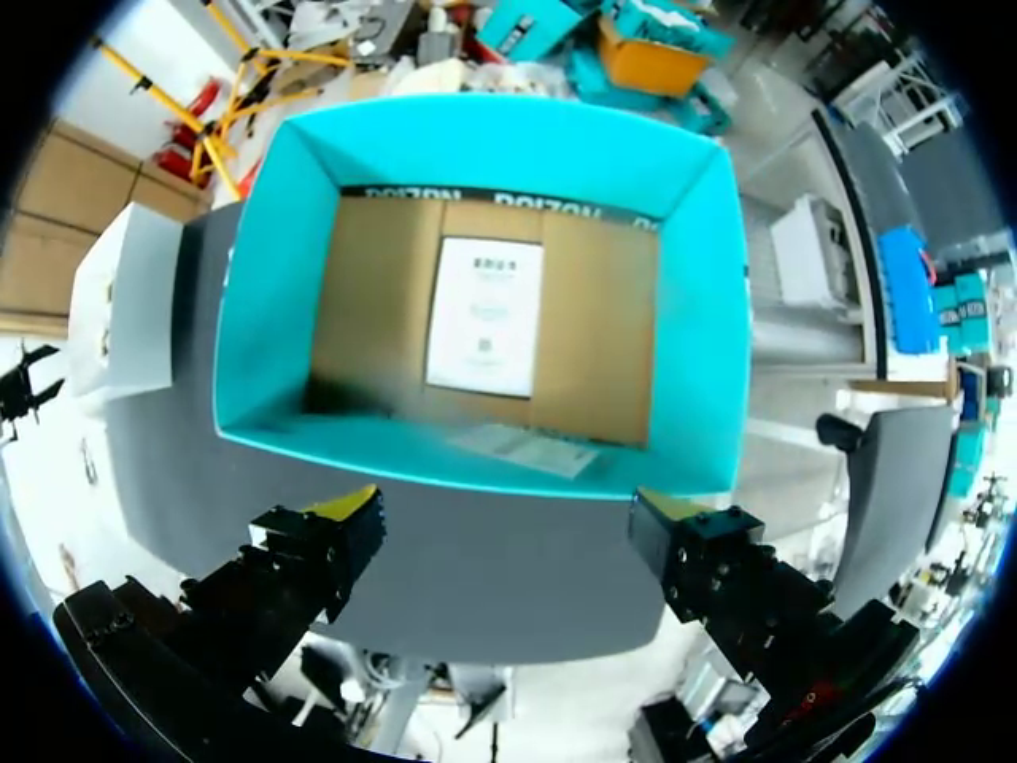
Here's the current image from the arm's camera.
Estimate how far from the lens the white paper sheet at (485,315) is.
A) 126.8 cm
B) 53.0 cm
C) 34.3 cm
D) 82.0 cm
C) 34.3 cm
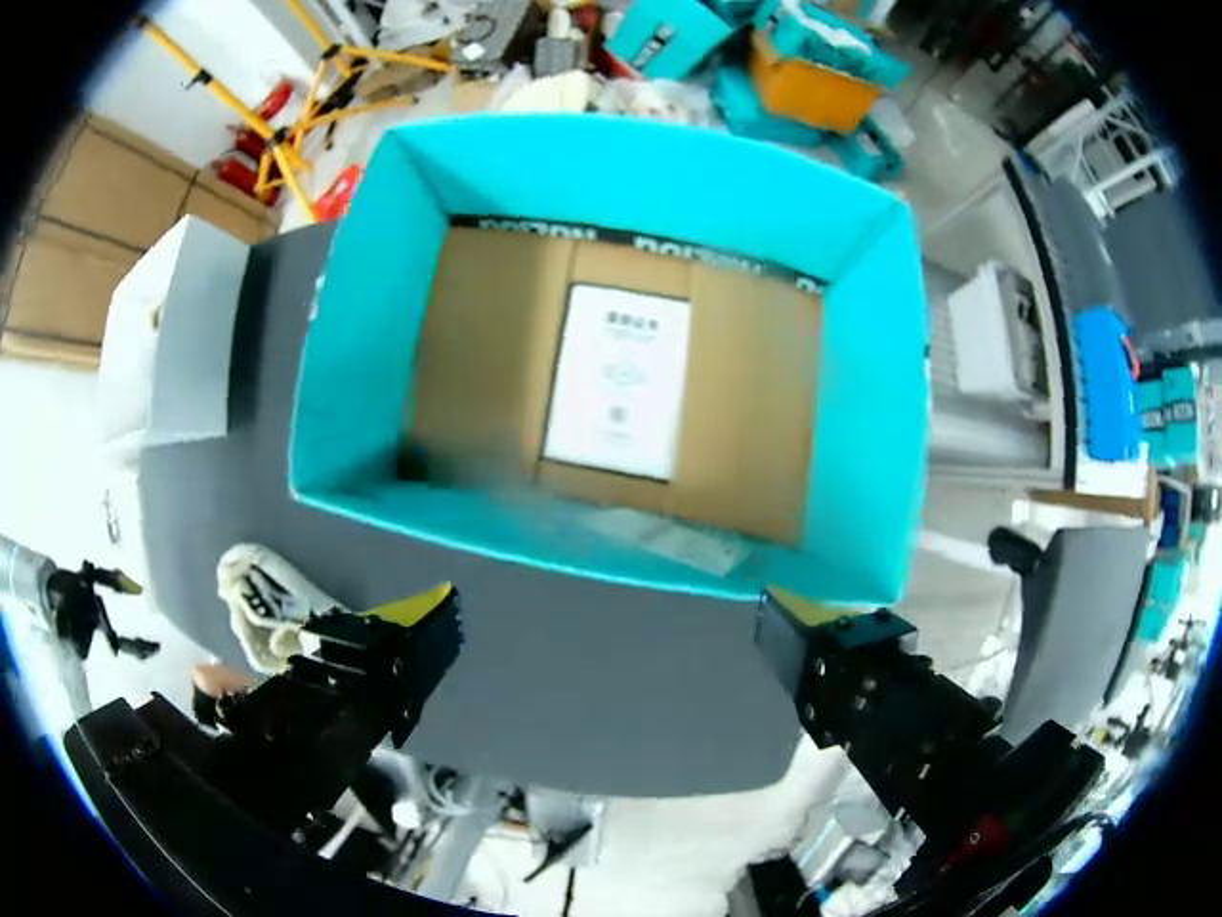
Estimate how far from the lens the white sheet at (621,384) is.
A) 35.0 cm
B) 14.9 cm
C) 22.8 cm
A) 35.0 cm
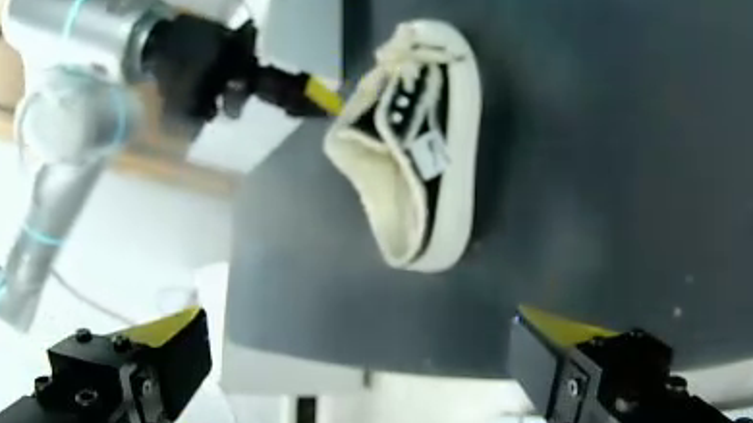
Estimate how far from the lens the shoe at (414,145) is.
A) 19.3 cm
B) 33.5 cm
B) 33.5 cm
